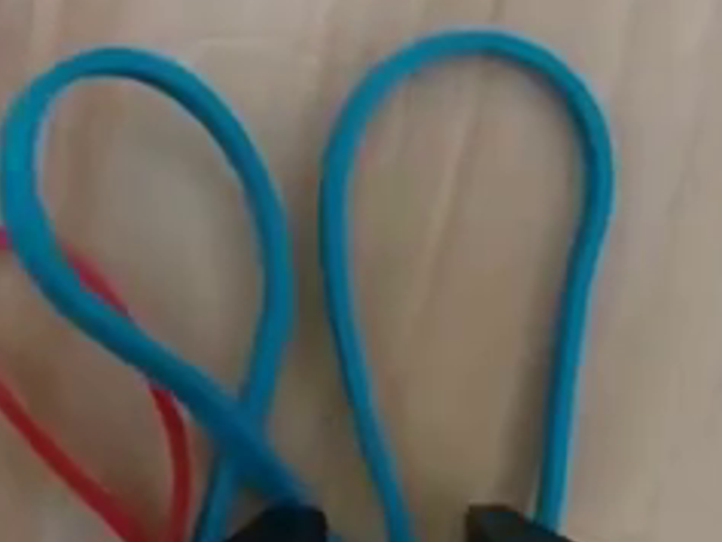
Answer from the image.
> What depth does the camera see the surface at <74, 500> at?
Approx. 9.2cm
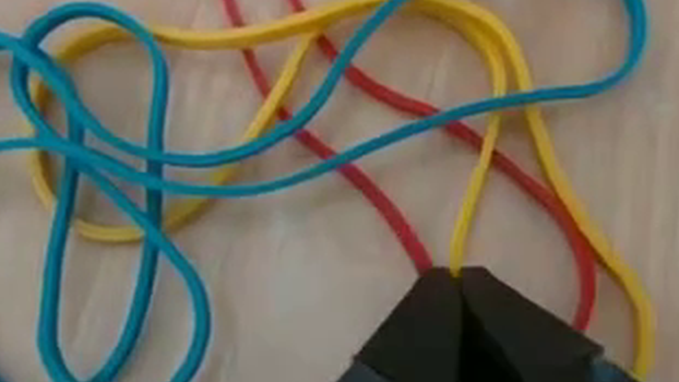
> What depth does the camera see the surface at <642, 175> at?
Approx. 11.4cm
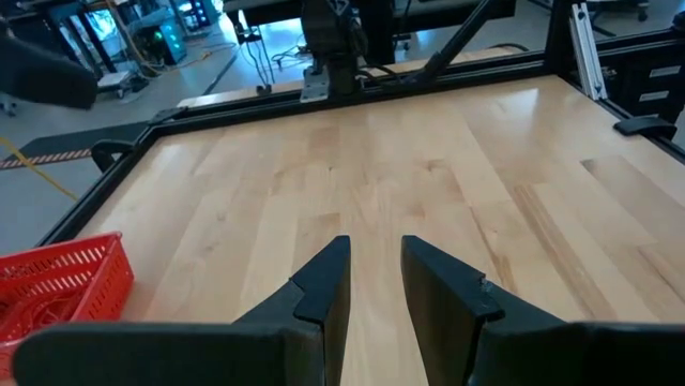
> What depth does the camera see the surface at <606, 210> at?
Approx. 33.3cm
